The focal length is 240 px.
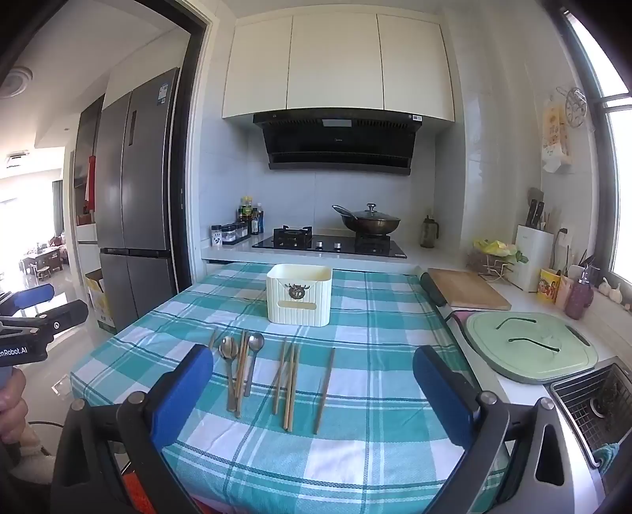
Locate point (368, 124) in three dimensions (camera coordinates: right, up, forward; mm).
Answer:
(302, 798, 1100)

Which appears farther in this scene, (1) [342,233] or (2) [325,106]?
(1) [342,233]

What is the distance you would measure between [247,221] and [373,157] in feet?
2.875

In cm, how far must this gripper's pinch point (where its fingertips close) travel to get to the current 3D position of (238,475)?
25.4

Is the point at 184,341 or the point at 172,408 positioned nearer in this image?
the point at 172,408

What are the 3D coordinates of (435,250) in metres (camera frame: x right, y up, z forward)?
(0.724, 0.137, 1.285)

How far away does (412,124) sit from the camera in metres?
0.989

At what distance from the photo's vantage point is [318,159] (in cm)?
134.6

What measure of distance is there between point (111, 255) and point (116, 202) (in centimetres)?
37.4

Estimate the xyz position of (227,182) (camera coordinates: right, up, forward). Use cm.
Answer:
(-49.8, 53.3, 129.9)

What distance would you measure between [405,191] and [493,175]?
0.620m

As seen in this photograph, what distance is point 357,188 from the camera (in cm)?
145.8

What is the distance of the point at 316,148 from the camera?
1.291 meters

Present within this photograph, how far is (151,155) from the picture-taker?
0.967 meters

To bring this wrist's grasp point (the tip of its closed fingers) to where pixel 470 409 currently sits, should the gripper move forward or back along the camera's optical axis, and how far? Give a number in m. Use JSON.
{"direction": "back", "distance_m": 0.070}

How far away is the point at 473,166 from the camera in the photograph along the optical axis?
0.861m

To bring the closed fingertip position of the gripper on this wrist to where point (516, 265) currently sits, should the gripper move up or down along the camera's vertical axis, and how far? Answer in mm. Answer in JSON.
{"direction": "up", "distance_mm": 69}

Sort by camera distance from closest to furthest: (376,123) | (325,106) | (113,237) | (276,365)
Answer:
1. (276,365)
2. (325,106)
3. (376,123)
4. (113,237)

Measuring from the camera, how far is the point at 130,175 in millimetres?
1028

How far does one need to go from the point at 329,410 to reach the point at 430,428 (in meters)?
0.169

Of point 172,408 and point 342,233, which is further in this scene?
point 342,233

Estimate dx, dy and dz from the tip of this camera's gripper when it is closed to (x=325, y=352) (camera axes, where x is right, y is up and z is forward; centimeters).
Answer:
(2.9, -13.3, 37.7)

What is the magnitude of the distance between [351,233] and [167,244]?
1.105 metres

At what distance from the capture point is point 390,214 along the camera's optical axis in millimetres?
1467

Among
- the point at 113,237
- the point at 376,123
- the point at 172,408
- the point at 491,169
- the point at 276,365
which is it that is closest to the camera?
the point at 172,408

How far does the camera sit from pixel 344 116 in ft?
3.356

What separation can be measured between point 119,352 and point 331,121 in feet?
4.354
